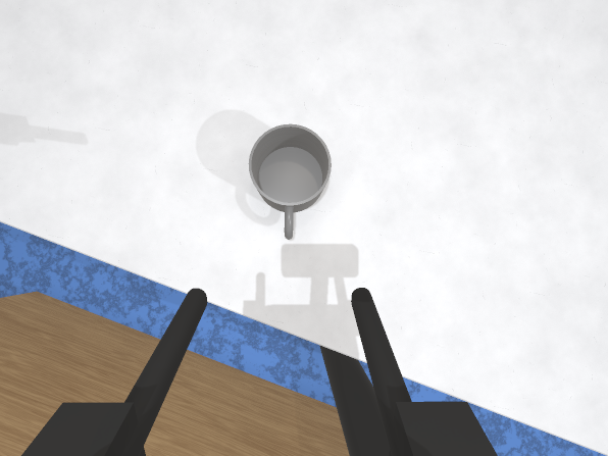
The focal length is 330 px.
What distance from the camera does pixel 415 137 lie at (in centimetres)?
44.7

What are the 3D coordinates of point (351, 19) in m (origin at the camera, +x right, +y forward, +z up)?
(0.066, 0.453, 0.291)

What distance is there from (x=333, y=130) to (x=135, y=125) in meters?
0.27

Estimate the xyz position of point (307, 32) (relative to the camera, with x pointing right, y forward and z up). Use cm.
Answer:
(0.5, 45.0, 27.3)

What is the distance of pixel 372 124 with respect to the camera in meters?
0.45

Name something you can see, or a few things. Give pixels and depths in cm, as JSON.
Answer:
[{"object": "mug", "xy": [290, 169], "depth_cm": 43.5}]

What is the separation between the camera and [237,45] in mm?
445

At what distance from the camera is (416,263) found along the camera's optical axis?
1.436ft

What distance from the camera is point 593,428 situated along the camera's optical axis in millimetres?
434

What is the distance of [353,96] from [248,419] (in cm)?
78.7

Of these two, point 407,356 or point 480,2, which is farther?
point 480,2

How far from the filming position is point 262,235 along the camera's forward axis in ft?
1.42

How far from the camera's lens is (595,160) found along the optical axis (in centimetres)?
45.4

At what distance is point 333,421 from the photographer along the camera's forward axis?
98.4 cm

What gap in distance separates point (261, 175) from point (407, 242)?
0.700 feet

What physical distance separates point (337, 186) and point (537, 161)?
0.905 ft
